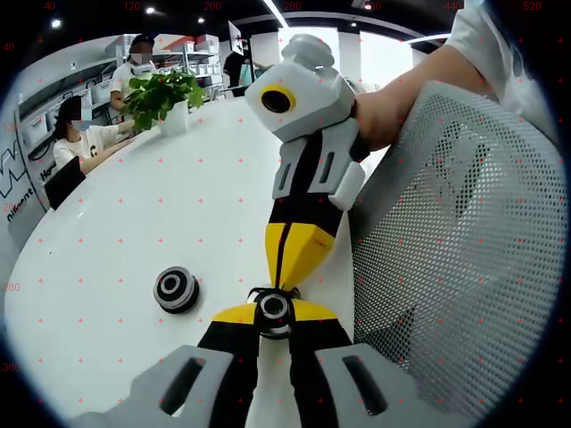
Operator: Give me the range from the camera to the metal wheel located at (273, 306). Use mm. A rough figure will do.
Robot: 122 mm
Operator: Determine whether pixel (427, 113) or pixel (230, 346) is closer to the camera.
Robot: Pixel (230, 346)
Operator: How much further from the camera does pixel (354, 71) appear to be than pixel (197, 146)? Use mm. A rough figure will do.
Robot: 3245 mm
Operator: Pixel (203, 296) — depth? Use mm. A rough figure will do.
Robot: 148 mm
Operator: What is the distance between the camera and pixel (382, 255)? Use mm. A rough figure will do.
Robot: 152 mm
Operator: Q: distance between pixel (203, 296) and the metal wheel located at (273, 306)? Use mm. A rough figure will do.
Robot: 70 mm
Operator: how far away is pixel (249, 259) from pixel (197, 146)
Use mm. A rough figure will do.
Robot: 410 mm
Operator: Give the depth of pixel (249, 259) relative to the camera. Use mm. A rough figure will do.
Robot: 177 mm
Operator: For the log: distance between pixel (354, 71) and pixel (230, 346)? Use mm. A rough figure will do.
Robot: 5725 mm
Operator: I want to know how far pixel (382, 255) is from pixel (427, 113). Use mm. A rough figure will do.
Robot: 147 mm
